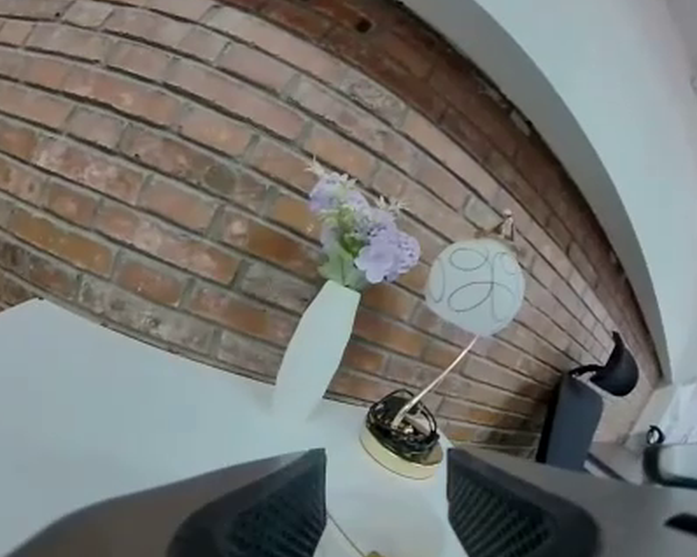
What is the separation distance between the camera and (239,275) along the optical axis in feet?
1.320

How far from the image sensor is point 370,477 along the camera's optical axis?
0.298 meters

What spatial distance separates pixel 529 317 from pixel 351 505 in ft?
1.987

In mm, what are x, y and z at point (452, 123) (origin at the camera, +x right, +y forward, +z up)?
(185, 448, 299)

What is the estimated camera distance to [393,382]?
0.500m

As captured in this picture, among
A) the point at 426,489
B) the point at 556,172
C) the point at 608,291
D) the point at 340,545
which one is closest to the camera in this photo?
the point at 340,545

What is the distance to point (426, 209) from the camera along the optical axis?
0.463 m

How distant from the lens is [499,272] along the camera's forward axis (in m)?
0.274

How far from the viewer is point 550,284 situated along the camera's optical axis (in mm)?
584

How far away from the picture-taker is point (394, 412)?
0.399 m

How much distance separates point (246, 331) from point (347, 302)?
0.614ft

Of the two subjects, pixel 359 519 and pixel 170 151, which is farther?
pixel 170 151

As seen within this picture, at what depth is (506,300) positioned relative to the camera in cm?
27.5

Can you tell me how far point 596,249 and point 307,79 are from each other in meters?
0.893

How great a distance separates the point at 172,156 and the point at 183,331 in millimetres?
262

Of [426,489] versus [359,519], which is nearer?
[359,519]

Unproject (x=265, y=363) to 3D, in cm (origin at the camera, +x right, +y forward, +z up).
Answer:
(-14.3, 42.9, -14.0)

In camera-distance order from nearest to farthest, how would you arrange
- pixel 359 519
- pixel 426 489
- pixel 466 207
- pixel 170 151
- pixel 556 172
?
1. pixel 359 519
2. pixel 426 489
3. pixel 170 151
4. pixel 466 207
5. pixel 556 172

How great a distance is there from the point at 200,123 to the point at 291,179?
0.163 metres

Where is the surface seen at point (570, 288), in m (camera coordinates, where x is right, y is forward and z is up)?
(0.639, 0.610, -0.008)

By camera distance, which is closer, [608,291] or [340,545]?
[340,545]

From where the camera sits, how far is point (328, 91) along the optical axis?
0.393 m

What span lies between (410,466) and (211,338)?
365 mm
